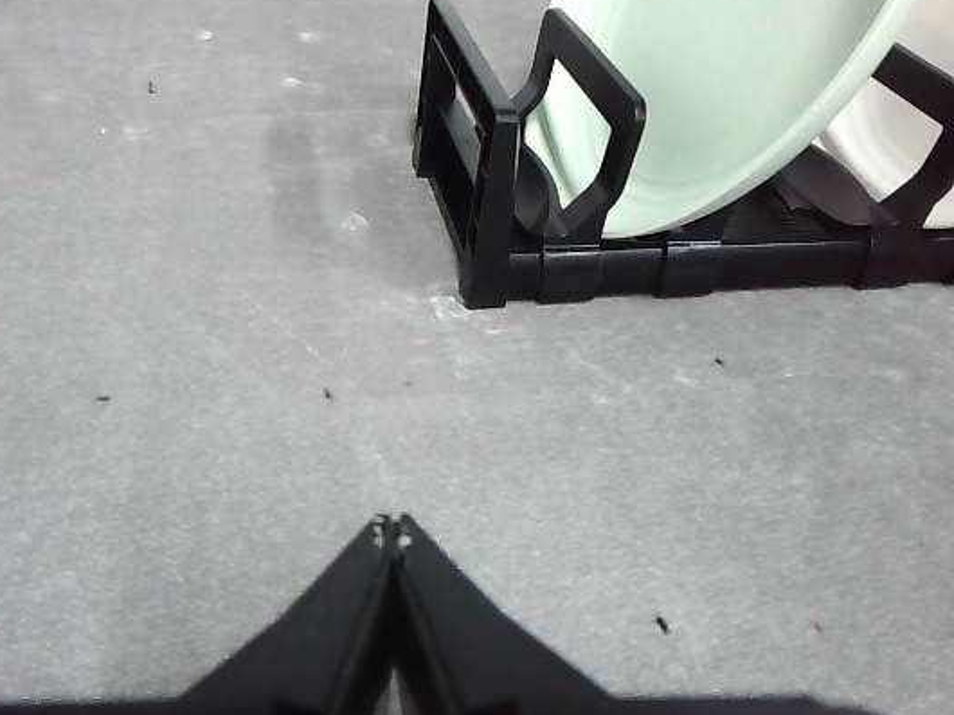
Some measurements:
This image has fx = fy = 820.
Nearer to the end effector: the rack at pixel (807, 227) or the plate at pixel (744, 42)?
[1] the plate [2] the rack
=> [1]
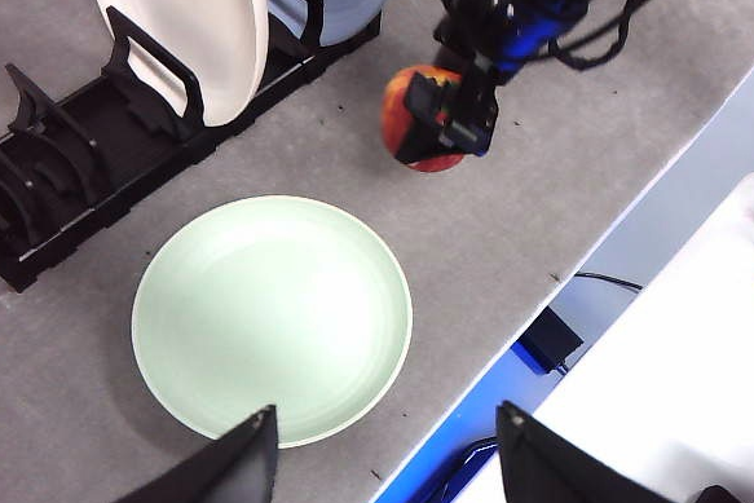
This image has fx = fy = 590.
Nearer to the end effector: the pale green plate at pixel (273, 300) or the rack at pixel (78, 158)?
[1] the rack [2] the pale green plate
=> [2]
